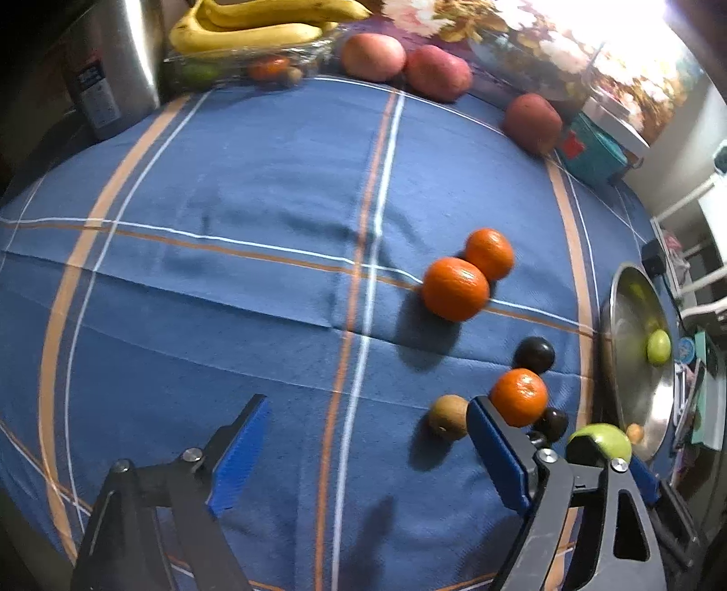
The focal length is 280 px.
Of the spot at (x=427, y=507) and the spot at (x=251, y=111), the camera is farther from the spot at (x=251, y=111).
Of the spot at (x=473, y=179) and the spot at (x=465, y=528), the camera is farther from the spot at (x=473, y=179).
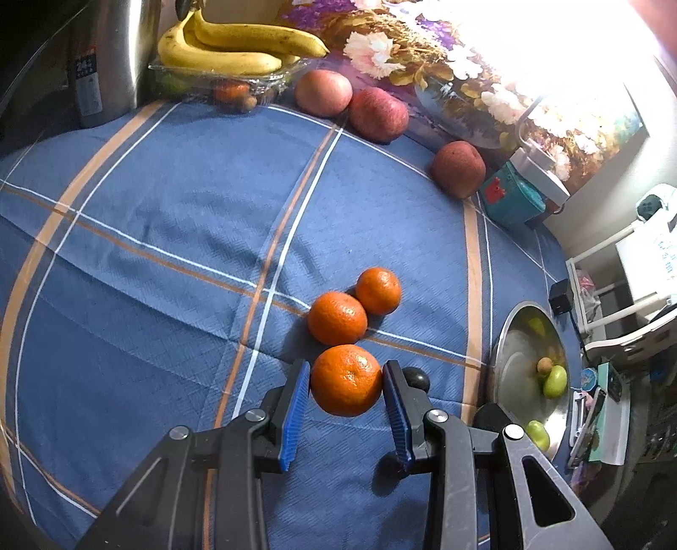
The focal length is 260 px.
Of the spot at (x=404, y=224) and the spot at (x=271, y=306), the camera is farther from the spot at (x=404, y=224).
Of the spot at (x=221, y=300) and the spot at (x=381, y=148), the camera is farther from the spot at (x=381, y=148).
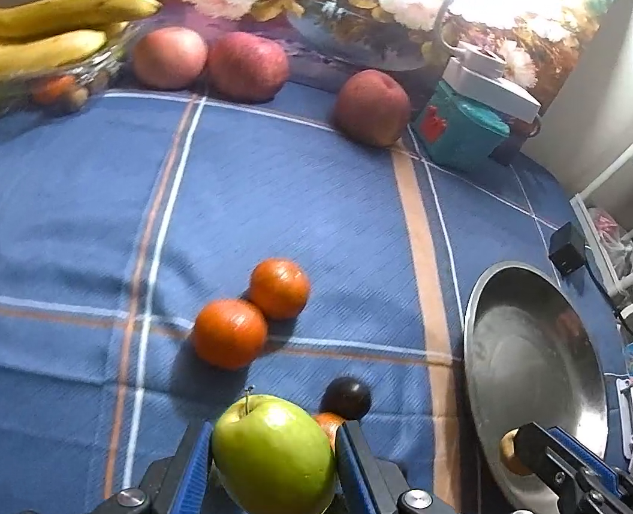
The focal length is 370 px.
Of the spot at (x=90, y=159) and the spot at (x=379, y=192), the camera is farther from the spot at (x=379, y=192).
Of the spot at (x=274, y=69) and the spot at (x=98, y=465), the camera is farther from the spot at (x=274, y=69).
